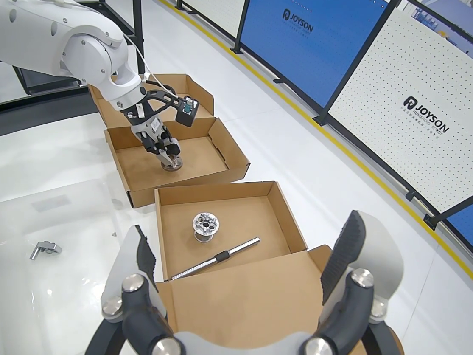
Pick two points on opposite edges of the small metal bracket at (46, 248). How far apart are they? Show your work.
Actual span ≈ 4.6 cm
Opposite edges: (32, 252), (58, 245)
Span in the image = √((58 - 32)² + (252 - 245)²) = 27 px
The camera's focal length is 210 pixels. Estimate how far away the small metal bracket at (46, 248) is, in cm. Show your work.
Distance = focal length × actual span / span in the image = 210 × 4.6 / 27 = 35.8 cm
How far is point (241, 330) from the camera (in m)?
0.337
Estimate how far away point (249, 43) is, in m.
2.101
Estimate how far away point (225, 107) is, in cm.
143.1
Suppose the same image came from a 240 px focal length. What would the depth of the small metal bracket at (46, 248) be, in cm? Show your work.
Distance = focal length × actual span / span in the image = 240 × 4.6 / 27 = 40.9 cm
